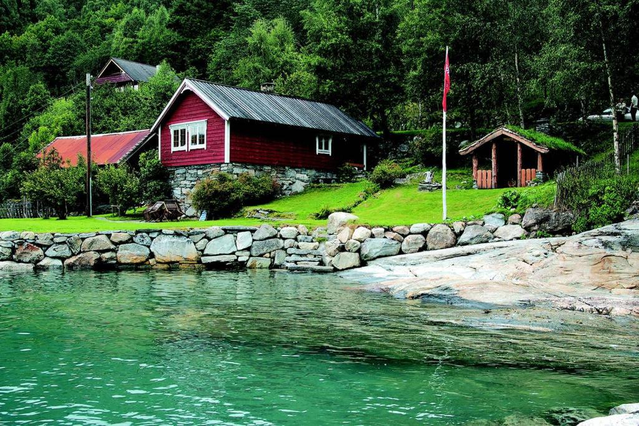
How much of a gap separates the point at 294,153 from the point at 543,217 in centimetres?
2042

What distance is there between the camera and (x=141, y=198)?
37.3m

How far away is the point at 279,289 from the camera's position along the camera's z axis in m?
17.7

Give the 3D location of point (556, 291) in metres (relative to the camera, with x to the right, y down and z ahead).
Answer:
(5.69, 1.89, 14.78)

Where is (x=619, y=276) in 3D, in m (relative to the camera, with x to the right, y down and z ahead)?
(7.53, 1.60, 15.41)

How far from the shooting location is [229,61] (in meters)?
73.6

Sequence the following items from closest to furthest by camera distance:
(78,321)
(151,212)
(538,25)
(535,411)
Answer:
(535,411) → (78,321) → (151,212) → (538,25)

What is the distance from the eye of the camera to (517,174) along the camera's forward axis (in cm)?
3089

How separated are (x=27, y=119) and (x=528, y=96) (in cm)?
5277

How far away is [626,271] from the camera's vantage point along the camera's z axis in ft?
50.9

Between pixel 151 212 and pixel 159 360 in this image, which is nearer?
pixel 159 360

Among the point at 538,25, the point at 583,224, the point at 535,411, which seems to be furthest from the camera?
the point at 538,25

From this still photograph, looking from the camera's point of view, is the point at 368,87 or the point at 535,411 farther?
the point at 368,87

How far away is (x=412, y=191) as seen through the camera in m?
32.0

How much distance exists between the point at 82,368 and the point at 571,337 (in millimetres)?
8343

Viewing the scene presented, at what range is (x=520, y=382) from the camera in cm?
845

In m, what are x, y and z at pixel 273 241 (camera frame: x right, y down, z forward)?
(-1.81, 1.10, 24.00)

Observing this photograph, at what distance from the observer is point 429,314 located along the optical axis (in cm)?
1352

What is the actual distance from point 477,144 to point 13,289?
74.1 ft

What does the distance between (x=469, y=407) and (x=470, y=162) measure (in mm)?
34856

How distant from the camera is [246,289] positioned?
1778 cm

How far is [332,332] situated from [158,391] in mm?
4342
